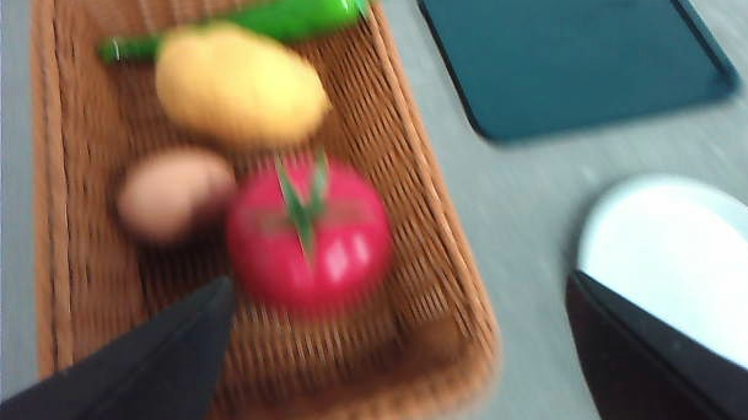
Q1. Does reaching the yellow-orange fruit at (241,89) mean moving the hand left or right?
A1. left

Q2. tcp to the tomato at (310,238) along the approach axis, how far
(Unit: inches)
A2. 5.0 inches

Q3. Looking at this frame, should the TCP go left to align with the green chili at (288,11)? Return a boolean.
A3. true

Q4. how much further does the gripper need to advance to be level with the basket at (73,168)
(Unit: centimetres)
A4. 15.1 centimetres

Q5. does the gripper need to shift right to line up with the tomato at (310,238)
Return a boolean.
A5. false

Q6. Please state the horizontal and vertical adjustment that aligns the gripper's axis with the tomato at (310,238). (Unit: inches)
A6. left by 1.8 inches, down by 2.3 inches

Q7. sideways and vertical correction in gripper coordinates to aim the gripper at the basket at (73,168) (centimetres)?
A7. left by 16.3 centimetres, down by 3.2 centimetres

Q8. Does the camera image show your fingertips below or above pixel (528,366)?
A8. above

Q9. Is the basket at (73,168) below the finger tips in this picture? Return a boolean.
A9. false

